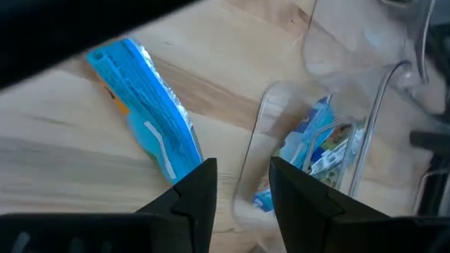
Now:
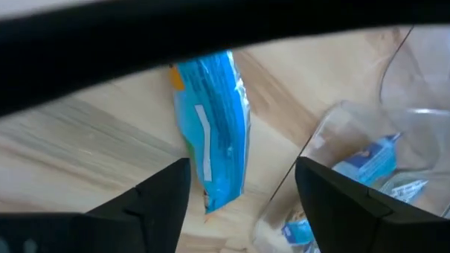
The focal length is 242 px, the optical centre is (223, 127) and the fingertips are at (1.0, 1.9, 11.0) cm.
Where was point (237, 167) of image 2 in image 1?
[193, 161]
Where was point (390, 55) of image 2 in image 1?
[304, 33]
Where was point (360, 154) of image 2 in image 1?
[303, 121]
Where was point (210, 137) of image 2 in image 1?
[164, 144]
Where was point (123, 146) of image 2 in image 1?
[97, 171]
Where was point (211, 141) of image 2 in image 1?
[166, 147]
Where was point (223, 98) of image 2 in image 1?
[161, 110]
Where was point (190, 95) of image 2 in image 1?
[136, 116]
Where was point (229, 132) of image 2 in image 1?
[175, 135]
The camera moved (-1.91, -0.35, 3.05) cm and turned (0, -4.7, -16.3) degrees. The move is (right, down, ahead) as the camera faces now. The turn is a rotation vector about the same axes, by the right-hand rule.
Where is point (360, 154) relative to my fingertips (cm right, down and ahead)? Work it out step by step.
Match in image 1: (303, 121)
Lens distortion: small
With the camera's turn undone = (303, 121) rotated by (0, 4.7, 16.3) degrees = (324, 147)
Disparity in x = 324 - 360 = -36 px
Pixels from centre = 324 - 223 = 101 px
Depth = (focal length * move right - pixels from centre * move ahead) / disparity = (242 * (-1.91) - 101 * 3.05) / (-36) = (-462.22 - 308.05) / (-36) = -770.27 / (-36) = 21.4 cm
Right of the camera = (x - centre x) * depth / focal length = (360 - 223) * 21.4 / 242 = 12.1 cm
Down from the camera = (y - centre y) * depth / focal length = (154 - 127) * 21.4 / 242 = 2.4 cm
Offset = (right, down, depth) - fingertips = (12.1, 2.4, 21.4) - (1.0, 1.9, 11.0) = (11.1, 0.5, 10.4) cm
Would the fingertips close on that exact spot? no
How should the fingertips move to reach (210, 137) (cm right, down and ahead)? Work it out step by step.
Match in image 1: (164, 144)
Lens distortion: small
With the camera's turn undone = (164, 144) rotated by (0, 4.7, 16.3) degrees = (182, 130)
Disparity in x = 182 - 210 = -28 px
Pixels from centre = 182 - 223 = -41 px
Depth = (focal length * move right - pixels from centre * move ahead) / disparity = (242 * (-1.91) - (-41) * 3.05) / (-28) = (-462.22 - (-125.05)) / (-28) = -337.17 / (-28) = 12.0 cm
Right of the camera = (x - centre x) * depth / focal length = (210 - 223) * 12.0 / 242 = -0.6 cm
Down from the camera = (y - centre y) * depth / focal length = (137 - 127) * 12.0 / 242 = 0.5 cm
Offset = (right, down, depth) - fingertips = (-0.6, 0.5, 12.0) - (1.0, 1.9, 11.0) = (-1.6, -1.4, 1.0) cm
Would the fingertips close on that exact spot? maybe
